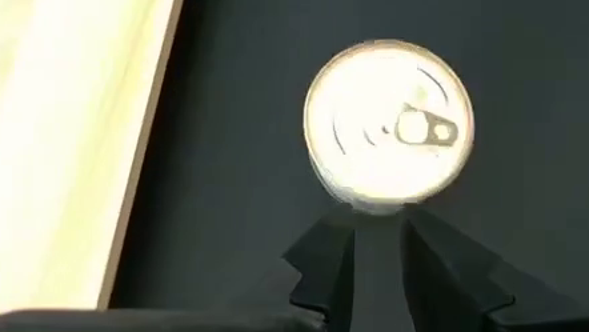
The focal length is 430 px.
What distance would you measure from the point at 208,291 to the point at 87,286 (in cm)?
6.9

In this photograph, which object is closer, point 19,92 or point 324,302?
point 324,302

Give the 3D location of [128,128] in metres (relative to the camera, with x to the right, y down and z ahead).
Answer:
(-0.097, -0.022, 0.263)

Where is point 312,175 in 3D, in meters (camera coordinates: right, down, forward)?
(0.013, 0.006, 0.287)

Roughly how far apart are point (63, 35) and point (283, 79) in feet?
0.46

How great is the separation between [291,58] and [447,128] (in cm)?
14.1

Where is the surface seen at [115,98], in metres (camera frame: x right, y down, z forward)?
(-0.107, -0.041, 0.269)

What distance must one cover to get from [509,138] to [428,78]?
9.9cm

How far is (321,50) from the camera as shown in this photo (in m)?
0.31

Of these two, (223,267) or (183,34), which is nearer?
(223,267)

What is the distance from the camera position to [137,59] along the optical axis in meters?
0.27

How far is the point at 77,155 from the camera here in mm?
263

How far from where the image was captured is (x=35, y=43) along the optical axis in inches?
11.21

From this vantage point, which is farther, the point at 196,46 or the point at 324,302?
the point at 196,46

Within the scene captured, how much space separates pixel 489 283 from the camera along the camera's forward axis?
6.4 centimetres

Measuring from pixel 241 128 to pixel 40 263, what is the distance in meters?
0.14

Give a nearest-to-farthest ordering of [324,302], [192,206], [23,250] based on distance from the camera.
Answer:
[324,302] → [23,250] → [192,206]

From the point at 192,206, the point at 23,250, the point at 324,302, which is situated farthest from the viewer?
the point at 192,206

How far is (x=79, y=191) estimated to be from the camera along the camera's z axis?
10.15 inches

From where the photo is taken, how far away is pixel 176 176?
300mm

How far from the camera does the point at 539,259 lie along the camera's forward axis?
0.839 ft

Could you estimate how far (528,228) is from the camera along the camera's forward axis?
260 millimetres

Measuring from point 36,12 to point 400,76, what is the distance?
23.8 centimetres
